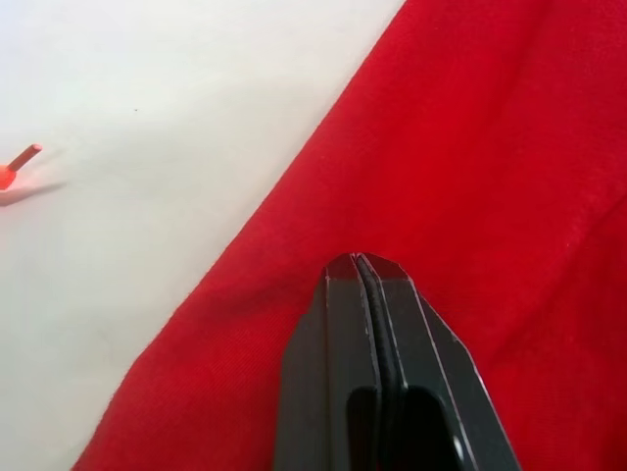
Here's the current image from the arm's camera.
Is distance camera to the spot at (299, 194) smaller than 7 cm?
=> No
How far does the spot at (47, 214) lie from the point of view of this shot?
=> 10.4 cm
Estimate how far the spot at (55, 315) lies from the spot at (250, 213) in the physical scene.
=> 5.3 cm
